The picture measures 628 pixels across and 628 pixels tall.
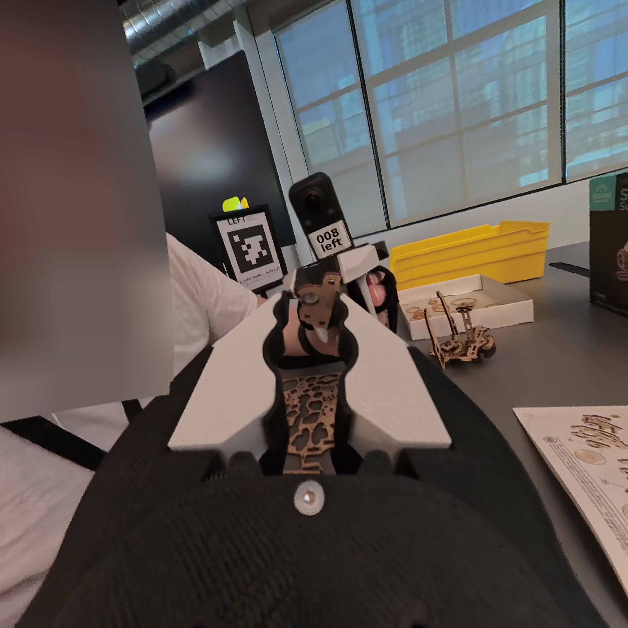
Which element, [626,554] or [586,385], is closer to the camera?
[626,554]

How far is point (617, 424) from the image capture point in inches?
8.03

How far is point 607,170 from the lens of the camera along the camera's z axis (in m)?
2.26

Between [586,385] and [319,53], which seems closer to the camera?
[586,385]

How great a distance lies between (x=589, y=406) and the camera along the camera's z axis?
229 millimetres

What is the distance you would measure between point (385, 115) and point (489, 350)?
9.678 ft

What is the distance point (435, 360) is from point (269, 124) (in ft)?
9.81

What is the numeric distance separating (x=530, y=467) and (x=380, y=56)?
3266 millimetres

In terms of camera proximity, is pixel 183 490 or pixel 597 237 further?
pixel 597 237

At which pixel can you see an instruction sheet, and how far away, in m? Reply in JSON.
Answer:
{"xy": [577, 459], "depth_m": 0.183}

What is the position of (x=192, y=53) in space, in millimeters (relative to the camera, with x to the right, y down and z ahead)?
(-1131, -2422, 2453)

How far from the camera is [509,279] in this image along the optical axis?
1.741 feet

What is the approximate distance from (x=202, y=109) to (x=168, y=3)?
127.7cm

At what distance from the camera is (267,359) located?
8.9 centimetres

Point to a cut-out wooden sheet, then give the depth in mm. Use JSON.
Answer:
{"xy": [311, 414], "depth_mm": 319}

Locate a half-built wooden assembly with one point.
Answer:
[459, 340]

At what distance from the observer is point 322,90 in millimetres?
2539

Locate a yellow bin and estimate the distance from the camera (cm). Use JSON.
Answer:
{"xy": [476, 251], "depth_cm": 52.1}

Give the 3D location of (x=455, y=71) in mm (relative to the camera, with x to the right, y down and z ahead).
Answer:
(1225, -2092, 2276)

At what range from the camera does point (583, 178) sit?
2313mm

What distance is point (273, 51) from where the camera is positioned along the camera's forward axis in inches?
96.82
